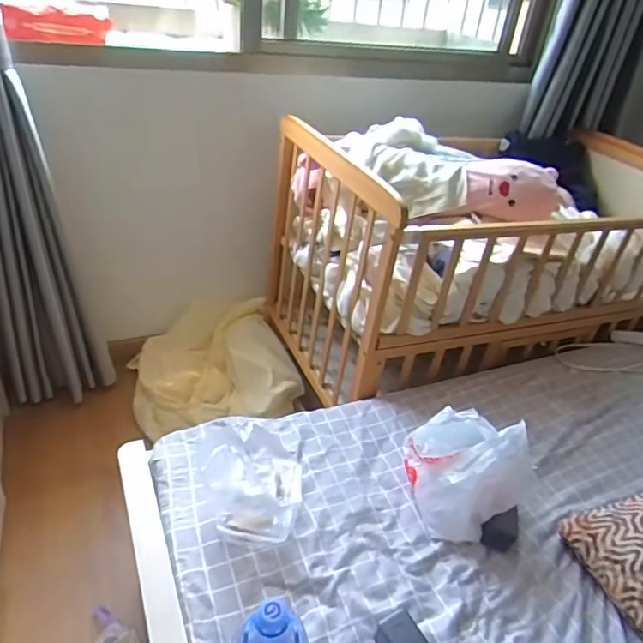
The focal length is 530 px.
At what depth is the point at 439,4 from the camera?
2216 mm

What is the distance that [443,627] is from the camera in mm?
816

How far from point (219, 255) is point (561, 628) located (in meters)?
1.48

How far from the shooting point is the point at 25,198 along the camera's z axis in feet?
4.41

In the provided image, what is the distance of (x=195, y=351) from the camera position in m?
1.83

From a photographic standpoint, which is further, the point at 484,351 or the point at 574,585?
the point at 484,351

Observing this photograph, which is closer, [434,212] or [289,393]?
[434,212]

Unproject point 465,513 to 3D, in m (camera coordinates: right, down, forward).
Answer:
(0.255, 0.342, 0.931)

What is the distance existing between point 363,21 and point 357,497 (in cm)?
198.9

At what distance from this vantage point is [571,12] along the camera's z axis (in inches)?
66.32

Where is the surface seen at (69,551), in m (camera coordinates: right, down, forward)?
(-0.628, 0.573, 1.308)

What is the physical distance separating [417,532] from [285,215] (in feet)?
3.29

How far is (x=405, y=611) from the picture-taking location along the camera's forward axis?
81.7cm

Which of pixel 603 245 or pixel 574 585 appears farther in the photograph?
pixel 603 245

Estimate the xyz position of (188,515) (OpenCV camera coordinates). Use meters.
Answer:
(-0.240, 0.349, 0.944)

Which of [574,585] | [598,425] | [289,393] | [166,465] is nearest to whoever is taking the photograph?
[574,585]

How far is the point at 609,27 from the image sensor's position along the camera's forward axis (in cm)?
168.4

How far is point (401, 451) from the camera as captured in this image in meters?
1.11

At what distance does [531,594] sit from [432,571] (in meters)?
0.16

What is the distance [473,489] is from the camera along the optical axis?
3.032 ft

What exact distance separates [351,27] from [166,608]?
2.20m

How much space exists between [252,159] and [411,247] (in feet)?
2.55

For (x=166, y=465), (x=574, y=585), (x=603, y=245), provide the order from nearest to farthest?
(x=574, y=585)
(x=166, y=465)
(x=603, y=245)
